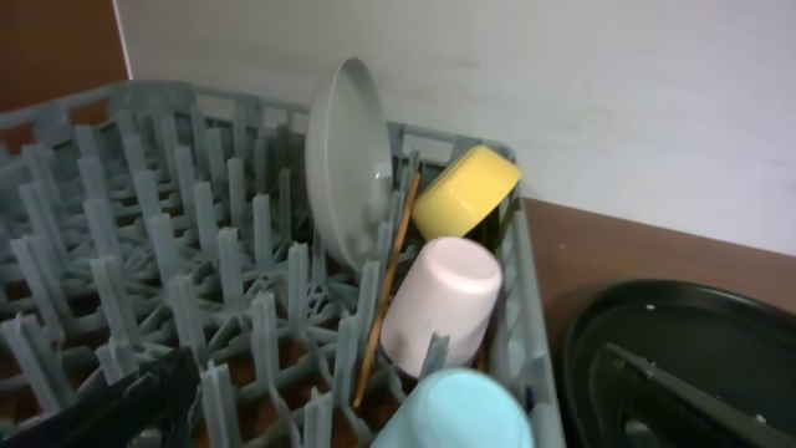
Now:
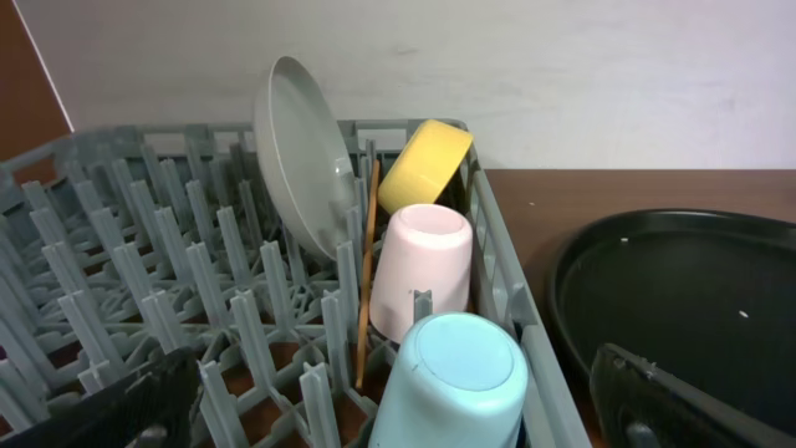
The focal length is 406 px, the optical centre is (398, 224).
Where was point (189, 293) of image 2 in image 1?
[210, 268]
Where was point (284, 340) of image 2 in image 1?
[292, 336]
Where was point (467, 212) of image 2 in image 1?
[497, 246]
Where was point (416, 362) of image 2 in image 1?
[422, 423]
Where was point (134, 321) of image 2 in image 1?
[154, 285]
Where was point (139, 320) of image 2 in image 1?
[159, 286]
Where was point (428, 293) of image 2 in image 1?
[446, 338]
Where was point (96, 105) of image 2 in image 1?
[156, 53]
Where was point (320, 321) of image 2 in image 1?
[331, 327]
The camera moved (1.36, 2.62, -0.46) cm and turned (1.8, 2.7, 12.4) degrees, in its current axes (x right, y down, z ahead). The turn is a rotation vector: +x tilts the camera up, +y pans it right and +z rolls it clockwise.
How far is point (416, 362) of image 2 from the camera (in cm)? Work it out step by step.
Match in image 1: (422, 423)
Lens distortion: small
With the camera's turn undone = (422, 423) rotated by (-1.8, -2.7, -12.4) degrees = (447, 430)
Parallax in y = 430 − 362 = 68 px
Pixels from centre = 430 − 224 = 206 px
Depth = (focal length × move down − pixels from centre × move ahead) ÷ parallax = (406 × 2.62 − 206 × (-0.46)) ÷ 68 = (1063.72 − (-94.76)) ÷ 68 = 1158.48 ÷ 68 = 17.0 cm
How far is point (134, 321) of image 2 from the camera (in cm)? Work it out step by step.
Match in image 1: (154, 285)
Lens distortion: small
With the camera's turn undone = (154, 285) rotated by (-1.8, -2.7, -12.4) degrees = (147, 355)
Parallax in y = 355 − 321 = 34 px
Pixels from centre = 355 − 224 = 131 px
Depth = (focal length × move down − pixels from centre × move ahead) ÷ parallax = (406 × 2.62 − 131 × (-0.46)) ÷ 34 = (1063.72 − (-60.26)) ÷ 34 = 1123.98 ÷ 34 = 33.1 cm
